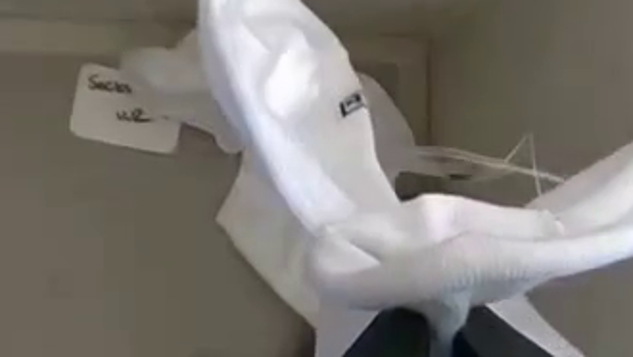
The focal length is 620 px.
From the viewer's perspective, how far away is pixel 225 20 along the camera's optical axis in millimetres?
131

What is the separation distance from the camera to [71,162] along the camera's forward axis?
307 mm

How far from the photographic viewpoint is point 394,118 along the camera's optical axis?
31.8 cm

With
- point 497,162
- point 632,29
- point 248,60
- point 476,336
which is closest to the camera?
point 476,336

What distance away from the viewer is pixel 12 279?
30.2 centimetres

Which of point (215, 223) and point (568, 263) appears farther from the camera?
point (215, 223)

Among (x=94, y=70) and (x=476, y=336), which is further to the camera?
(x=94, y=70)

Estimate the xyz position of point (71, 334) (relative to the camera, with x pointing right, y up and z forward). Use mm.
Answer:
(-115, -74, 304)

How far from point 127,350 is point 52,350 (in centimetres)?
3.4

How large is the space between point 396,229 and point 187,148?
22.3cm

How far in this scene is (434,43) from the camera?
321 mm

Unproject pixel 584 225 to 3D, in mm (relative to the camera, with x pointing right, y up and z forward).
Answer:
(44, -8, 98)

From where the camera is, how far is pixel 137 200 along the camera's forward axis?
310 millimetres

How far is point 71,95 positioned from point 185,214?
76mm

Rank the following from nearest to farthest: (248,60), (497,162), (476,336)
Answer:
(476,336)
(248,60)
(497,162)

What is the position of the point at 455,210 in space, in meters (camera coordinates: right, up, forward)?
(0.023, -0.005, 0.103)

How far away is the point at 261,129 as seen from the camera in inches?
4.65

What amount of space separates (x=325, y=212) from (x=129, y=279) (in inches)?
8.69

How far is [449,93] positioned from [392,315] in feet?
0.773

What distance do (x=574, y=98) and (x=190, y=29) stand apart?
187 millimetres

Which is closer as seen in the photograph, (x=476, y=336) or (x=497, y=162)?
(x=476, y=336)

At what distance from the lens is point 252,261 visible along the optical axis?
0.305 meters

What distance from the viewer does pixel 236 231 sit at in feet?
1.003
